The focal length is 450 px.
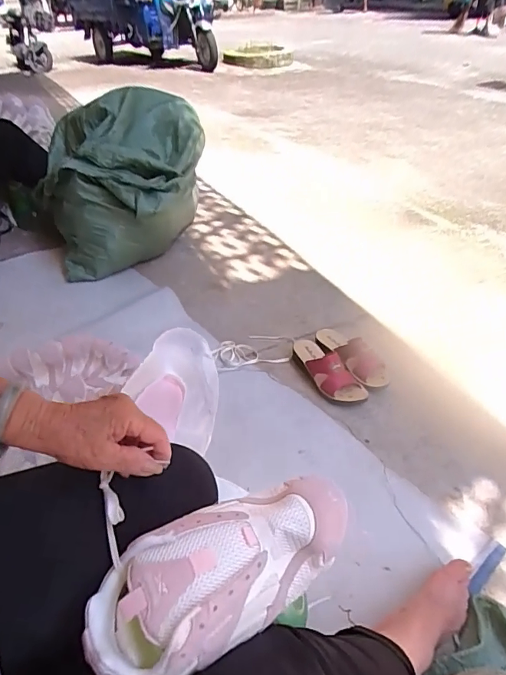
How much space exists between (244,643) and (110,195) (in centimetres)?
115.6

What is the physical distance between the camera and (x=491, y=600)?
674 millimetres

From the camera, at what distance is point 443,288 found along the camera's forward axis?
1690 mm

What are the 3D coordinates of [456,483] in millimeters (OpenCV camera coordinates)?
(378, 271, 837)

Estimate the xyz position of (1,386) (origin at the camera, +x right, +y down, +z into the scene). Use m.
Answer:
(-0.198, 0.038, 0.355)

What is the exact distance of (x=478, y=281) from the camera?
1.484 m

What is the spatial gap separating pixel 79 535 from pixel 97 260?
106.1 cm

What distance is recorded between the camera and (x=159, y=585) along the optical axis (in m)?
0.348

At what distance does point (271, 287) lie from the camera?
1.375 meters

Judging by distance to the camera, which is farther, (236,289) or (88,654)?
(236,289)

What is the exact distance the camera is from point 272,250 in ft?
5.076

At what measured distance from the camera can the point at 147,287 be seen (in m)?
1.366

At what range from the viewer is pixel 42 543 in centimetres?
38.4

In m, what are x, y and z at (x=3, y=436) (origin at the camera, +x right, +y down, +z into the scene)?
(-0.194, 0.077, 0.351)

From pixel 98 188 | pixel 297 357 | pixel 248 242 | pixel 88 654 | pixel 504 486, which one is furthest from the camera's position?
pixel 248 242

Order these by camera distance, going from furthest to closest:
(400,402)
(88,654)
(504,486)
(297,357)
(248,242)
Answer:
(248,242) → (297,357) → (400,402) → (504,486) → (88,654)

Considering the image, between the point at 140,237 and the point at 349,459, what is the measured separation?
93.3 centimetres

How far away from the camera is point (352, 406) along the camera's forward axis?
3.241ft

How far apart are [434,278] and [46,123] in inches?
63.85

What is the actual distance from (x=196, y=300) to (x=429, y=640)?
1.030m

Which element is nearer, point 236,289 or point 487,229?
point 236,289

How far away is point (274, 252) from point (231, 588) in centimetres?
129.0
